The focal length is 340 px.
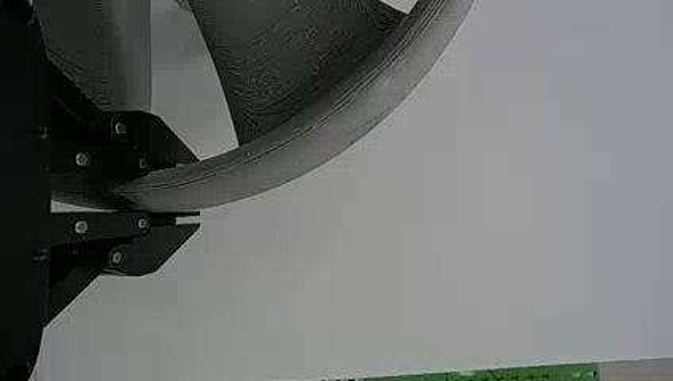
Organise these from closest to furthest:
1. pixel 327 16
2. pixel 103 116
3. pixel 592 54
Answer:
pixel 103 116
pixel 327 16
pixel 592 54

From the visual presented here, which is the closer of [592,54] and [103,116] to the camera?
[103,116]

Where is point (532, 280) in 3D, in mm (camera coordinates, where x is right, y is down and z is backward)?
(147, 65, -257)

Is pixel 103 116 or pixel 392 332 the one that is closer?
pixel 103 116

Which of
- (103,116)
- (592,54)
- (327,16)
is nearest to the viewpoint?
(103,116)

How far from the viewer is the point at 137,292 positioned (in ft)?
0.89

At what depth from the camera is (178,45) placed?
0.27 meters

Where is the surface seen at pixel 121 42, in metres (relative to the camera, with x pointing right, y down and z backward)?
(-0.093, -0.065, -0.145)

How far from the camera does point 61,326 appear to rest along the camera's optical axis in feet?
0.89

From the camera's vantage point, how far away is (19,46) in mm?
72

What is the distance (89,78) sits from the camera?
142mm

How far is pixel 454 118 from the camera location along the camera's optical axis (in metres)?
0.26

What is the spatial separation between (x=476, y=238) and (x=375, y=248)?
7.7cm

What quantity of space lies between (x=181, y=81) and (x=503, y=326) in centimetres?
31.1

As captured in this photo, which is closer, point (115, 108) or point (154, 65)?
point (115, 108)

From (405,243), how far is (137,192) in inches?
7.58

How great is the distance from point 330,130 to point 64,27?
0.13 m

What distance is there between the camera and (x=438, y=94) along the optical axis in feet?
0.84

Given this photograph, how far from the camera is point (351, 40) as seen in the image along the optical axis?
0.13 metres

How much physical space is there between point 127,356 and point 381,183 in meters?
0.24

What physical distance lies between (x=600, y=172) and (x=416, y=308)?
17.1 cm

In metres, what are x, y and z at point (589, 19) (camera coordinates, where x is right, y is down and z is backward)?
(0.186, -0.129, -0.251)

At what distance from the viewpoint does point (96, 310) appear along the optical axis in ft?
0.89
